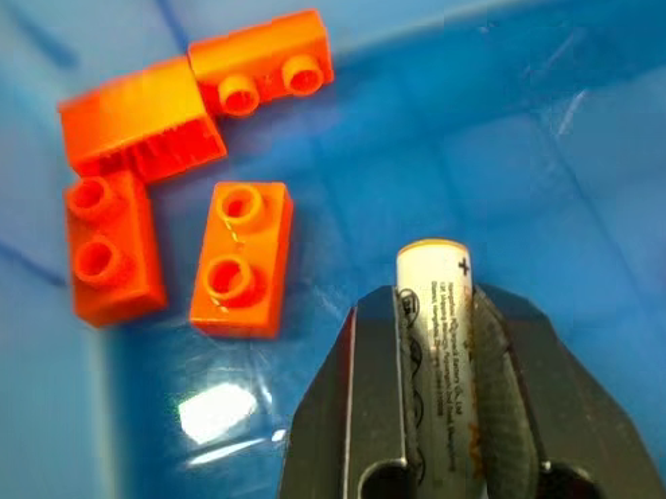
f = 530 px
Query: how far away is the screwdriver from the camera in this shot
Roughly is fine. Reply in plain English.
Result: I can't tell, because I don't see any screwdriver.
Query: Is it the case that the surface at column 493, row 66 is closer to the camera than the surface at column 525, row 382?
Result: nope
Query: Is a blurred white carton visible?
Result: nope
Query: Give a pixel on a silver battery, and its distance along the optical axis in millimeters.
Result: column 436, row 359, 93 millimetres
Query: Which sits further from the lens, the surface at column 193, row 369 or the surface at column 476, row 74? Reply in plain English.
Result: It would be the surface at column 476, row 74.
